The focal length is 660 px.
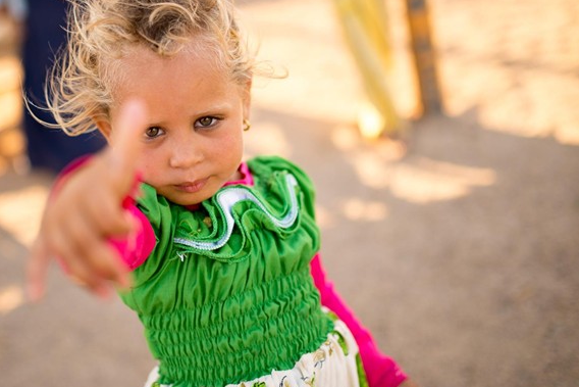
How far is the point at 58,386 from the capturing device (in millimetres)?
2713

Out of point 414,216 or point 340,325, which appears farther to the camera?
point 414,216

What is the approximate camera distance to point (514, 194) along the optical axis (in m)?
3.35

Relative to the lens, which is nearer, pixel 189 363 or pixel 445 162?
pixel 189 363

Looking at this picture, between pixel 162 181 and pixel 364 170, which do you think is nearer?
pixel 162 181

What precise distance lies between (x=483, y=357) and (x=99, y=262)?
6.43ft

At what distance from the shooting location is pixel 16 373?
283cm

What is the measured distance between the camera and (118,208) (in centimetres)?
80

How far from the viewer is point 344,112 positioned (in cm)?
484

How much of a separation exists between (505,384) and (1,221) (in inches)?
132

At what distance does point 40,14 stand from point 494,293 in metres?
3.39

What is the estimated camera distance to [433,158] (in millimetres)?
3894

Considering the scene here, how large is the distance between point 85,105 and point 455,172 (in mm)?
2686

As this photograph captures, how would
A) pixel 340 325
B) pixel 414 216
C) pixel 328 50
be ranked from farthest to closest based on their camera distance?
pixel 328 50 > pixel 414 216 > pixel 340 325

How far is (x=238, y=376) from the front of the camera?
55.4 inches

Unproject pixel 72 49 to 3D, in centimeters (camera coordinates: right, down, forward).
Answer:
(-48, -32, 144)

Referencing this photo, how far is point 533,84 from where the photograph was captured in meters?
4.36

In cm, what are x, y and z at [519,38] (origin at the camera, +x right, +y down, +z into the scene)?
(176, -119, 512)

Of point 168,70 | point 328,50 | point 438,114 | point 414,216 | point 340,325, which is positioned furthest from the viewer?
point 328,50

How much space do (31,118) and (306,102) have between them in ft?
6.88

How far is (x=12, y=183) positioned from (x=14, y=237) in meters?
0.94

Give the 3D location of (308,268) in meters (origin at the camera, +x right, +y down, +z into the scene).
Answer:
(0.04, 0.17, 1.51)

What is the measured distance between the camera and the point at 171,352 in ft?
4.60
